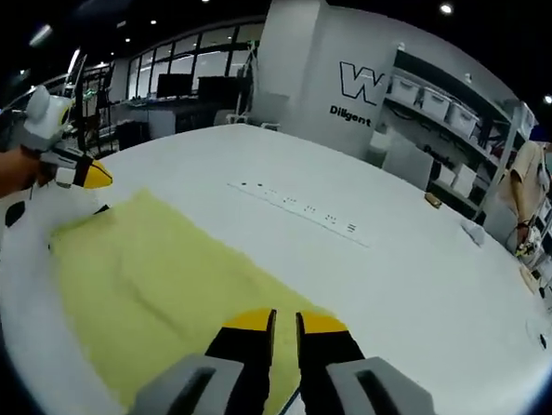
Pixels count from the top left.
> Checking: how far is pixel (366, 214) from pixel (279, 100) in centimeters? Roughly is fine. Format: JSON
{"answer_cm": 202}
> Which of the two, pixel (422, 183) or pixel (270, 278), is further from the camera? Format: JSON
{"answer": "pixel (422, 183)"}
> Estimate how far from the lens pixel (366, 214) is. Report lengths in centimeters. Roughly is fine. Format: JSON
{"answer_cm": 40}
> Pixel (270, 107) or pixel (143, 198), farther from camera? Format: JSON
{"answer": "pixel (270, 107)"}
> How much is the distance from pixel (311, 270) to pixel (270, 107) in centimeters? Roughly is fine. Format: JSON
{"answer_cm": 220}
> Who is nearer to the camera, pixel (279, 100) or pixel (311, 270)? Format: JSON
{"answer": "pixel (311, 270)"}
